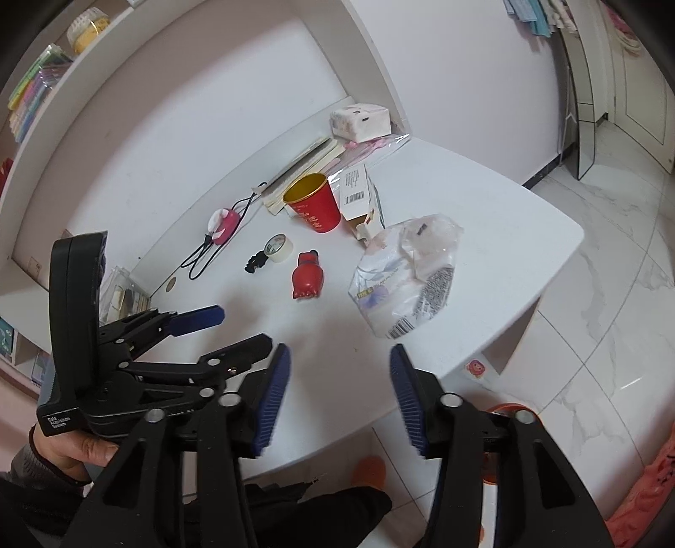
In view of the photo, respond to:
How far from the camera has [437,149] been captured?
410 mm

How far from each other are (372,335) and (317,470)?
0.883m

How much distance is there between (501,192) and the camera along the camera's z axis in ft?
0.973

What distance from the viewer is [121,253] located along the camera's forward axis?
0.541m

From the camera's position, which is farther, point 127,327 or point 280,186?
point 280,186

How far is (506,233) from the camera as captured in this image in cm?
26.4

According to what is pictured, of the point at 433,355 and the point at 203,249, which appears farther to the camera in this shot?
the point at 203,249

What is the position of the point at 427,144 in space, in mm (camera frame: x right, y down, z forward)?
(178, -276, 432)

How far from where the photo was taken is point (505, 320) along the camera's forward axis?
218 millimetres

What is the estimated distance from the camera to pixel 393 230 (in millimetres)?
285

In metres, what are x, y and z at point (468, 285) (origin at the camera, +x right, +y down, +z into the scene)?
(0.144, -0.001, 0.258)

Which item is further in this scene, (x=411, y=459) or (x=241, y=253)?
(x=411, y=459)

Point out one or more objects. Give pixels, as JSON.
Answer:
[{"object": "crumpled clear plastic bag", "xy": [404, 274]}, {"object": "marble-veined floor tiles", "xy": [611, 295]}, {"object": "orange trash bin", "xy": [506, 411]}]

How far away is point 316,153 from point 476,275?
40.8 cm

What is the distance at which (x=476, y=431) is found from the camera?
0.061 metres

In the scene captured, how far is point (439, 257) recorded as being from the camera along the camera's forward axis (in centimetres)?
22.9

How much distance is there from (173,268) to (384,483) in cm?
98.6

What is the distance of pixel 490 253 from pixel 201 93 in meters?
0.634
